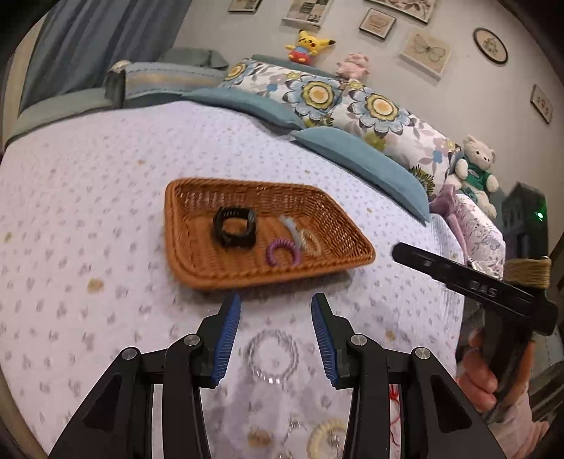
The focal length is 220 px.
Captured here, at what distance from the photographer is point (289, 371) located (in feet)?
0.652

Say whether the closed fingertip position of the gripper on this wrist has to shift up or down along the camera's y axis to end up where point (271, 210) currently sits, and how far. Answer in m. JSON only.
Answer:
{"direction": "up", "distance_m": 0.090}

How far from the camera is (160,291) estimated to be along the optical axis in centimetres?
21.5

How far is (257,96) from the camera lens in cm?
85.0

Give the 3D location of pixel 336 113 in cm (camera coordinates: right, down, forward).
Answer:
(28.9, -62.9, 90.9)

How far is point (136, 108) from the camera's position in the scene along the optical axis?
28.92 inches

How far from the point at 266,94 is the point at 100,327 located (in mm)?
1166

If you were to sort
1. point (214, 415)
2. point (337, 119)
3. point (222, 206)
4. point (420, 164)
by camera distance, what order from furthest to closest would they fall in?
point (337, 119) > point (420, 164) > point (222, 206) > point (214, 415)

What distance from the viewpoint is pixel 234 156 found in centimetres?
56.3

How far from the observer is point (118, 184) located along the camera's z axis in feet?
1.046

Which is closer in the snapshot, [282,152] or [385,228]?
[385,228]

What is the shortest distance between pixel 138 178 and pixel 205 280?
313mm

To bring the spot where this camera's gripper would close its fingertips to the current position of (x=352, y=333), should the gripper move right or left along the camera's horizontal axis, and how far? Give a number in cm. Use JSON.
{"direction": "right", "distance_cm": 3.3}

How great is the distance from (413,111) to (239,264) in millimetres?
1308

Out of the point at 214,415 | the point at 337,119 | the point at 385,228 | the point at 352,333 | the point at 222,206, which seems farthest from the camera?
the point at 337,119

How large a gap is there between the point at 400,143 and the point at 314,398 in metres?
1.006

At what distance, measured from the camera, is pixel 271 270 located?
22.1cm

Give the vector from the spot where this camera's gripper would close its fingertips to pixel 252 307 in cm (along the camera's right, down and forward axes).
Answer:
(-2.9, 4.3, 12.0)

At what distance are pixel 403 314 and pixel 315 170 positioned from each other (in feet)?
1.723

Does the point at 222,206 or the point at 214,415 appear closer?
the point at 214,415

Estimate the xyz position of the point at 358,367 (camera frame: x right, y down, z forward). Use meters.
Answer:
(0.029, 0.045, 0.065)

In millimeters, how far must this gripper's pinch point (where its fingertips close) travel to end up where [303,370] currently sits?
129

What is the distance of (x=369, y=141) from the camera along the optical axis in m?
0.860

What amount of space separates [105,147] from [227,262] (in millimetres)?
479

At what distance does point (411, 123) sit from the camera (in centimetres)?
77.9

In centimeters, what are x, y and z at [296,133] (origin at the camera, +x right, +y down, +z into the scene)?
(7.8, -43.3, 79.6)

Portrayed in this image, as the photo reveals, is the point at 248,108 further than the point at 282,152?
Yes
